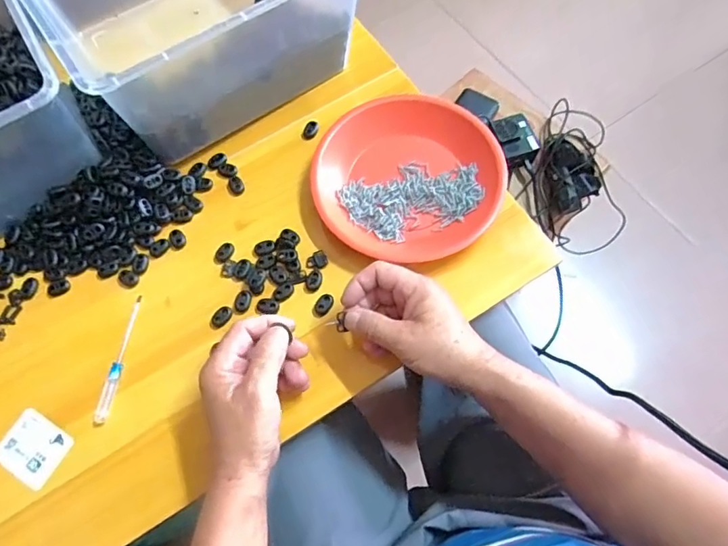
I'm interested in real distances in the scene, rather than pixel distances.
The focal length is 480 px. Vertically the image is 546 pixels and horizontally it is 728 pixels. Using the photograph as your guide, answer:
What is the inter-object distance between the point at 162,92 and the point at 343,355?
0.315 meters

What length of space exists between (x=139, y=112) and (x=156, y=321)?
0.205m

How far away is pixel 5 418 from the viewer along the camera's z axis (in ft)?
1.459

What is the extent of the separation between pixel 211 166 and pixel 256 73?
11.1 cm

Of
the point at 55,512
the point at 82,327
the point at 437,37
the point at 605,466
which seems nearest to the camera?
the point at 605,466

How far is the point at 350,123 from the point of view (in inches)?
20.38

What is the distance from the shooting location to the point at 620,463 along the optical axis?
0.342 m

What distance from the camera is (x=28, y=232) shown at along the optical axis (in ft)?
1.643

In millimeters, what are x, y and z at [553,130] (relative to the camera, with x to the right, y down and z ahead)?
(337, -255, 852)

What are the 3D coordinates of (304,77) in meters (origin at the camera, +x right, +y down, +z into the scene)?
(-0.070, -0.228, 0.555)

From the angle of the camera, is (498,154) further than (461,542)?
Yes

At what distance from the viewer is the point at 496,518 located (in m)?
0.430

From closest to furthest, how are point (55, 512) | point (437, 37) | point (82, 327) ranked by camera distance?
1. point (55, 512)
2. point (82, 327)
3. point (437, 37)

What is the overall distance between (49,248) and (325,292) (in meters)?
0.293

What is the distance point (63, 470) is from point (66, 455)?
0.013 metres

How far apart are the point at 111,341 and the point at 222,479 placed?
8.07 inches

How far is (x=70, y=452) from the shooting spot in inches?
17.06

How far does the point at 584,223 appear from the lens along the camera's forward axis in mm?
894

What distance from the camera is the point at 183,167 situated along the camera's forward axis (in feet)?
1.722

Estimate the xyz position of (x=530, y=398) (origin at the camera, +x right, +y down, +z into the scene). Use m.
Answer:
(0.127, 0.096, 0.365)

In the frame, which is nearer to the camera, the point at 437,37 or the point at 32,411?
the point at 32,411

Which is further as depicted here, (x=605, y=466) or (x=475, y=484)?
(x=475, y=484)

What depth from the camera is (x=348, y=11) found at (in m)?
0.514
